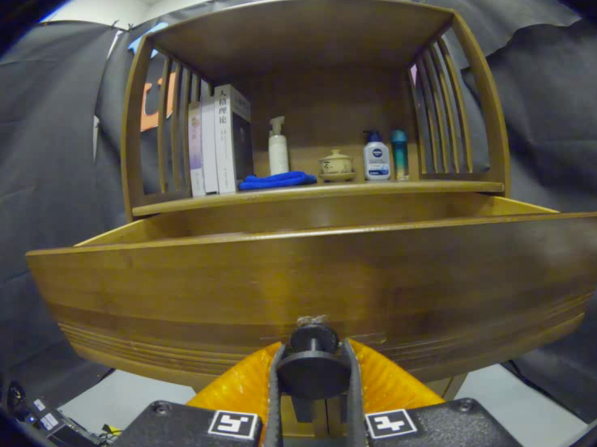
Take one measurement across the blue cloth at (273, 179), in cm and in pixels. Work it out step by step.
Actual size ≈ 14.8 cm
Opposite edges: (240, 183), (313, 176)
Size in pixels = sqrt((313 - 240)^2 + (183 - 176)^2) = 73 px
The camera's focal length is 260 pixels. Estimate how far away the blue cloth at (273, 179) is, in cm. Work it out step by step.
Distance from the camera = focal length * actual size / size in pixels = 260 * 14.8 / 73 = 52.7 cm
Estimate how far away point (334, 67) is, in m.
0.535
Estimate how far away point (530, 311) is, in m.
0.141
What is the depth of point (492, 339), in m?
0.146
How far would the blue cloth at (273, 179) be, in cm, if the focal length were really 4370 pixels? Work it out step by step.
Distance from the camera = focal length * actual size / size in pixels = 4370 * 14.8 / 73 = 886.0 cm
